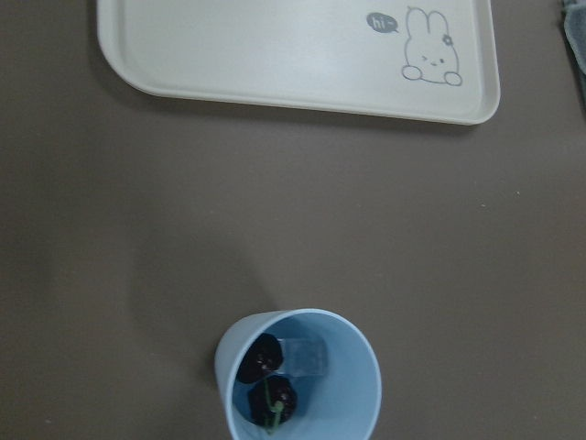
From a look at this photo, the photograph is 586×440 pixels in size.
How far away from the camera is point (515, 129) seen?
14.74 inches

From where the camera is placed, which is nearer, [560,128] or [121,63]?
[121,63]

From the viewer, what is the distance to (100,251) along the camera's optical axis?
0.803 feet

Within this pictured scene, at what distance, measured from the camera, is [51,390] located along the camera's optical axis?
22.8 centimetres

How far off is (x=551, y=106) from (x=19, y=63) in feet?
1.391

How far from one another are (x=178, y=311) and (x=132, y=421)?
0.065 metres

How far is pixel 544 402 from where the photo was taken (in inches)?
13.84

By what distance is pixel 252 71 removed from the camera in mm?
289

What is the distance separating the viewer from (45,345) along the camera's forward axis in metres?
0.230

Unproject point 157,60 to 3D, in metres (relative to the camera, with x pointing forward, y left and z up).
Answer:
(0.267, 0.085, 0.102)

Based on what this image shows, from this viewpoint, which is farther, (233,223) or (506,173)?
(506,173)

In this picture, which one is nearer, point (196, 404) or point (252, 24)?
point (196, 404)

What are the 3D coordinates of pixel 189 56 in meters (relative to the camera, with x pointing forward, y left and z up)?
(0.275, 0.067, 0.107)

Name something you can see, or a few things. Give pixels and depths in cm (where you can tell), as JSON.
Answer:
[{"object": "small clear ice cube", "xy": [305, 355]}, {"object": "paired dark-red glossy cherries", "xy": [278, 397], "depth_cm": 24.4}]

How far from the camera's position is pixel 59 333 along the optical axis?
9.16 inches

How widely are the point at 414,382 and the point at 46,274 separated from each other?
25.2 cm

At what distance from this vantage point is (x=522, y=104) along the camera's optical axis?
38.1 cm

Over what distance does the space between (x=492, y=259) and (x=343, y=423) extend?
20.2 centimetres
